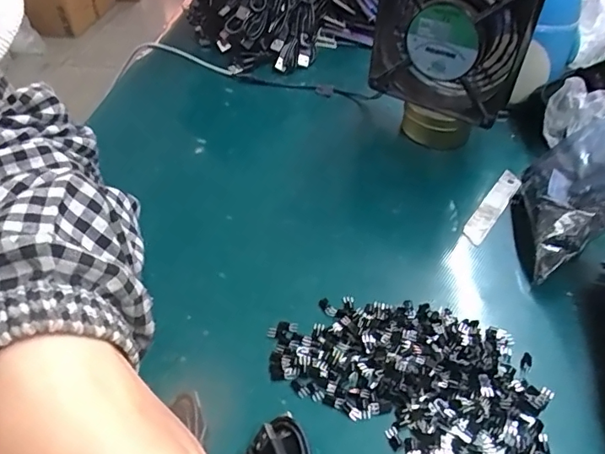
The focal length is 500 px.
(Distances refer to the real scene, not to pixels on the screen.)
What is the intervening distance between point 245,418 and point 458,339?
13.5 cm

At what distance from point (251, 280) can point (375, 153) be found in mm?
292

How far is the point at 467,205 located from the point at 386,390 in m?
0.193

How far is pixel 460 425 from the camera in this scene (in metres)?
0.276

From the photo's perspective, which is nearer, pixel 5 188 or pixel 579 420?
pixel 5 188

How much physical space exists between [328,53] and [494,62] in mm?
229

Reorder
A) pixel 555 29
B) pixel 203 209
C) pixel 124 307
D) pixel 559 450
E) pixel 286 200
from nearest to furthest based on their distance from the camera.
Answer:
pixel 124 307 < pixel 559 450 < pixel 555 29 < pixel 286 200 < pixel 203 209

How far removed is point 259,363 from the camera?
1.010 feet

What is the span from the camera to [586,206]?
33.0cm

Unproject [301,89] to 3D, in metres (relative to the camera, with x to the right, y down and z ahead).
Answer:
(-0.001, -0.144, 0.529)

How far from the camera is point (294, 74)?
1.765ft

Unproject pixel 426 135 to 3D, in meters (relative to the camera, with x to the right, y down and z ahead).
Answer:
(0.110, -0.081, 0.447)

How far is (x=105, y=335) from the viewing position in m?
0.203

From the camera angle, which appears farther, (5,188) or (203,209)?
(203,209)

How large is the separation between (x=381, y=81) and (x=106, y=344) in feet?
1.168

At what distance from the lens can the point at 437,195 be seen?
468 millimetres

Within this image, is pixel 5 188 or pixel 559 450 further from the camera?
pixel 559 450

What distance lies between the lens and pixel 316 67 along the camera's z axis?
0.569 metres

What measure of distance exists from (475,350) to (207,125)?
17.98 inches

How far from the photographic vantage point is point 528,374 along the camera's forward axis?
29.6 centimetres

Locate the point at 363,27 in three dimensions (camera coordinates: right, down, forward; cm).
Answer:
(7.0, -23.0, 58.1)

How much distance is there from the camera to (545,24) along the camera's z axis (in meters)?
0.420

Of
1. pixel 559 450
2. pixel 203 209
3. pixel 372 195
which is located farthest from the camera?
pixel 203 209
